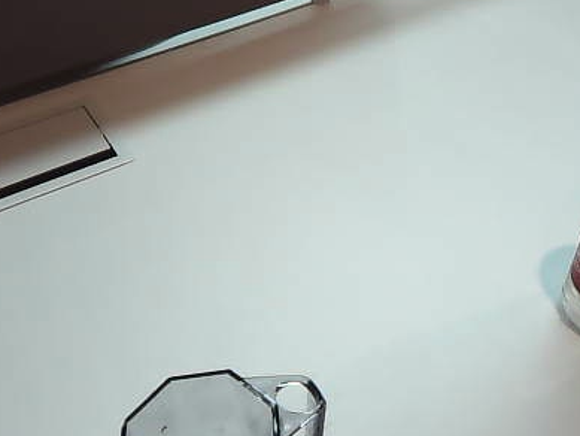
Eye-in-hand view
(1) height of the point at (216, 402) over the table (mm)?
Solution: Around 80 millimeters.
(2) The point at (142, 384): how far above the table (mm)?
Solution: Around 0 millimeters.
